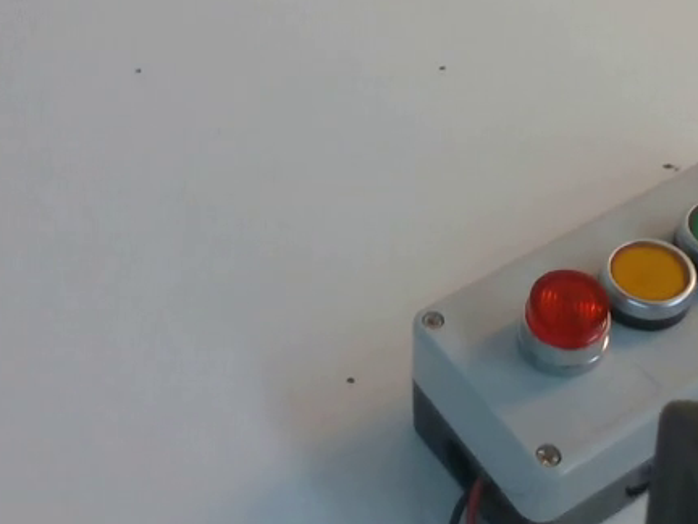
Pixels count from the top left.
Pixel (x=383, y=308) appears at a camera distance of 40.7 cm.
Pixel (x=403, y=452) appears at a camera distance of 36.4 cm.
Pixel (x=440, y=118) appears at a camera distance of 47.8 cm.
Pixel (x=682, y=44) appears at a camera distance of 50.2 cm.
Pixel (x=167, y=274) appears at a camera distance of 42.5 cm.
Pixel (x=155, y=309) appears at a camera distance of 41.3 cm.
